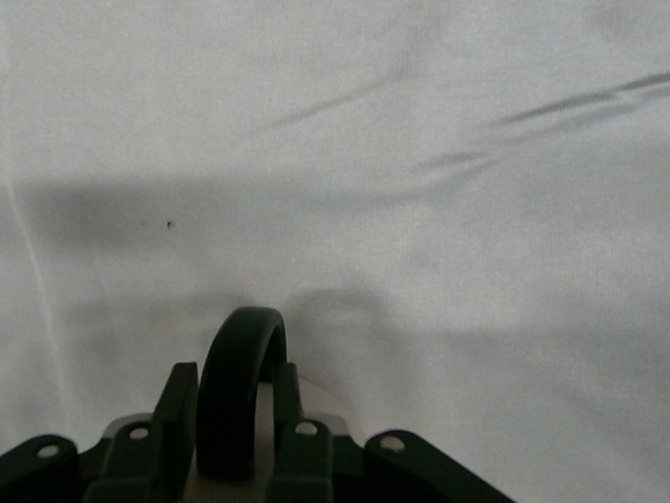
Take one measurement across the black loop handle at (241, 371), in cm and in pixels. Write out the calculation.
True span ≈ 5.0 cm
Endpoints: (211, 477), (261, 307)
Span in pixels = sqrt((261 - 211)^2 + (477 - 307)^2) = 177 px
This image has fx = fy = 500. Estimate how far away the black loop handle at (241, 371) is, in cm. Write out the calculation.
Distance from the camera = focal length * true span / span in pixels = 500 * 5.0 / 177 = 14.1 cm
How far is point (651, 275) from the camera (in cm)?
18.1
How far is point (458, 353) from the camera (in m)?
0.197
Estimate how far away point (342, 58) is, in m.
0.193
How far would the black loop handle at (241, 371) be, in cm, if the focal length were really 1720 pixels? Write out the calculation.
Distance from the camera = focal length * true span / span in pixels = 1720 * 5.0 / 177 = 48.6 cm
